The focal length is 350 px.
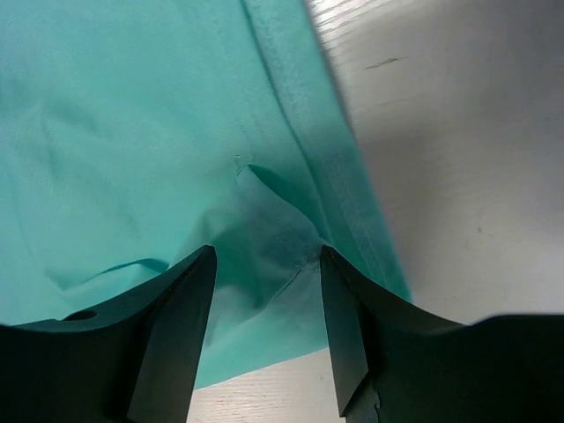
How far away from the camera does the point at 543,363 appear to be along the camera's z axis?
31mm

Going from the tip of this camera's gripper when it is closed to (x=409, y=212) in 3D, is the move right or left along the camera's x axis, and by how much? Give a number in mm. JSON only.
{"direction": "right", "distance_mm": 59}

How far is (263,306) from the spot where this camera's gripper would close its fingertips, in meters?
0.032

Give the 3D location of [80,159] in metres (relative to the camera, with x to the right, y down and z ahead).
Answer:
(-0.096, -0.027, 0.163)

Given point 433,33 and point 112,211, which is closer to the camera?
point 433,33

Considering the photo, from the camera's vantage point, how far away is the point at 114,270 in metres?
0.189

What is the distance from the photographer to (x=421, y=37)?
11.5cm

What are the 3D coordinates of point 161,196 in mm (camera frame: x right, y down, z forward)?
(-57, -9, 164)

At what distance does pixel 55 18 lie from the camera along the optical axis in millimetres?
135

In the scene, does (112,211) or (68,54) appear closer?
(68,54)

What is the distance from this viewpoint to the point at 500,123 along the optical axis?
0.398ft

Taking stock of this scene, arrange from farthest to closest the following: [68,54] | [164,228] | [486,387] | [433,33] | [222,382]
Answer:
[222,382]
[164,228]
[68,54]
[433,33]
[486,387]

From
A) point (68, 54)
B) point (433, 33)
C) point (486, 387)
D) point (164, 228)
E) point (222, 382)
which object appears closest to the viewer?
point (486, 387)

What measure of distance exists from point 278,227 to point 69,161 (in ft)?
0.352

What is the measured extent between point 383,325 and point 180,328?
59mm

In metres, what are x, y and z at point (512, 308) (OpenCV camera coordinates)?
(0.103, 0.041, 0.153)

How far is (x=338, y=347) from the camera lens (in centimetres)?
10.6

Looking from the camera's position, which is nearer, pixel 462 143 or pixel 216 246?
pixel 462 143

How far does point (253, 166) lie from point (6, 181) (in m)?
0.137

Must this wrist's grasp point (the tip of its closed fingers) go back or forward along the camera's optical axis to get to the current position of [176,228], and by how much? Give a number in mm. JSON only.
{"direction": "forward", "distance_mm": 20}

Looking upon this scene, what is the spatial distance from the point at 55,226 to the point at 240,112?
0.127 m

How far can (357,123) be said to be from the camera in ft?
0.433

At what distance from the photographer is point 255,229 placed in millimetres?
149

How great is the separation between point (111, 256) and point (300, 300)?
0.105 metres

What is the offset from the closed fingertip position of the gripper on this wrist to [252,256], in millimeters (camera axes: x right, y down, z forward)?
(-7, 1, 4)

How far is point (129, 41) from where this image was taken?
0.438 ft

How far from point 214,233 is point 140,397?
0.290 ft
